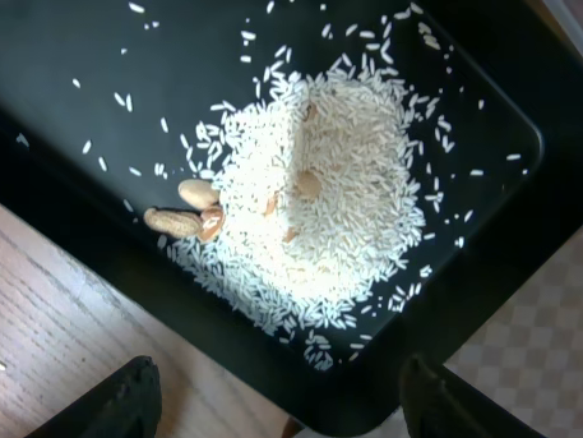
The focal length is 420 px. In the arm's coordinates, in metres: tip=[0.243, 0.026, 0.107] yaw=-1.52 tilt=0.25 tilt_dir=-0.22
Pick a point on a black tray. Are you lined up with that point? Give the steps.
Black tray: at (550, 119)
Spot straight below the gripper: (260, 249)
Error right in the image: about 0.134 m
Error up in the image: about 0.064 m
Image right, in the arm's axes = (cos(yaw), sin(yaw)) = (cos(-1.52), sin(-1.52)) = (0.051, -0.999)
Image up, in the arm's axes = (-sin(yaw), cos(yaw)) = (0.999, 0.051)
Move = error right * image right + error up * image up = 0.134 * (0.051, -0.999) + 0.064 * (0.999, 0.051) = (0.071, -0.131) m
Target = tip + move = (0.243, 0.026) + (0.071, -0.131) = (0.314, -0.105) m
Distance to move = sqrt(0.071^2 + (-0.131)^2) = 0.149 m
Lined up (within 0.02 m)? 0.149 >= 0.02, so no
